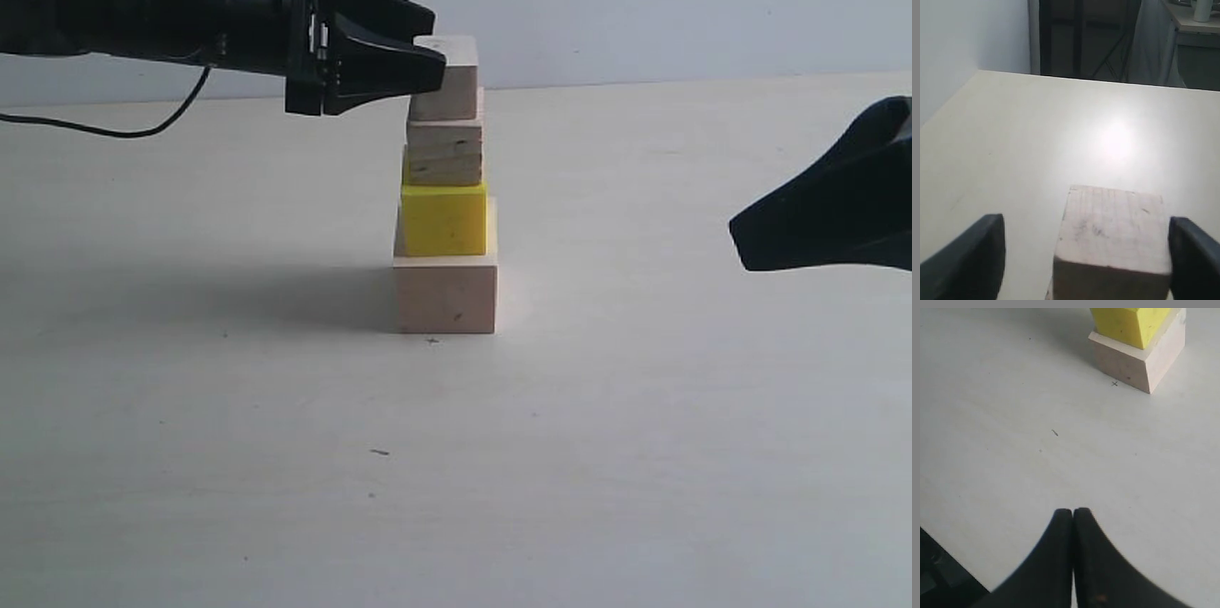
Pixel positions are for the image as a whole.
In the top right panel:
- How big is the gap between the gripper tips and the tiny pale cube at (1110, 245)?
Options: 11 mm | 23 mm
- 11 mm
